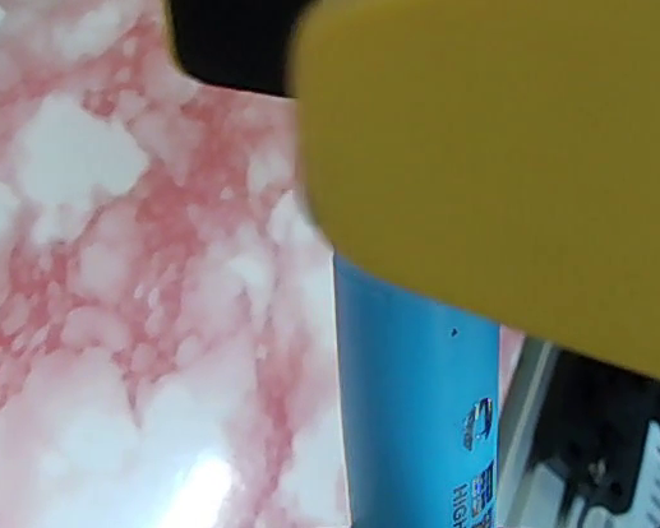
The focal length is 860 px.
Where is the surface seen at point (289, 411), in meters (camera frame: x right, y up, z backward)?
(-0.015, -0.051, -0.297)

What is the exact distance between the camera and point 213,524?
0.27m

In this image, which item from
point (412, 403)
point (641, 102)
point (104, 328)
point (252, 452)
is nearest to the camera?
point (641, 102)

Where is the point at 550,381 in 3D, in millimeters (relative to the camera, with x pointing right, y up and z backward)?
(102, -57, -395)

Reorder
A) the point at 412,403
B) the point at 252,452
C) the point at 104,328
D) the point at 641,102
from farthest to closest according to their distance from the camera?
the point at 252,452 → the point at 104,328 → the point at 412,403 → the point at 641,102

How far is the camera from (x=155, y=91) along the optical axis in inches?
11.81

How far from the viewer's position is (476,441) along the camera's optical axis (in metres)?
0.08

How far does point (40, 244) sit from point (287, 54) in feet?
0.61

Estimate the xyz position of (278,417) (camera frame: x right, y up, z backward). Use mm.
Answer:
(-18, -53, -293)

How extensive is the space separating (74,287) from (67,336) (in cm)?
1.6

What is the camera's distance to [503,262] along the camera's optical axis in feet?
0.16

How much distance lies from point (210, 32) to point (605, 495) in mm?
353

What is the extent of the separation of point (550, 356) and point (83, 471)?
0.24 meters

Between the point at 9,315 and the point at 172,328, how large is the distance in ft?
0.19

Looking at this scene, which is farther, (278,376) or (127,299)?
(278,376)

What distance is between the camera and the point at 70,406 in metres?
0.25

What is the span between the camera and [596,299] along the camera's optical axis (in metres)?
0.05

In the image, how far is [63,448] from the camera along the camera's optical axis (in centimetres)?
24.0

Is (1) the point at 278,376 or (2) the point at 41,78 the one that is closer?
(2) the point at 41,78

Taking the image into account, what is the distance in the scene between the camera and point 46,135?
266mm

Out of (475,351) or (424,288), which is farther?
(475,351)

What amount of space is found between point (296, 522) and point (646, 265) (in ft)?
0.84

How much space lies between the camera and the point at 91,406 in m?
0.25
